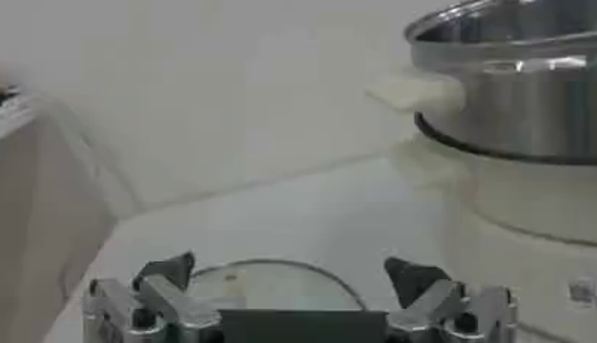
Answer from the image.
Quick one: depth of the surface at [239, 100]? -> around 28.5 inches
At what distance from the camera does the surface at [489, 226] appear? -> around 14.5 inches
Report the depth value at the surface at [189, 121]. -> around 28.9 inches
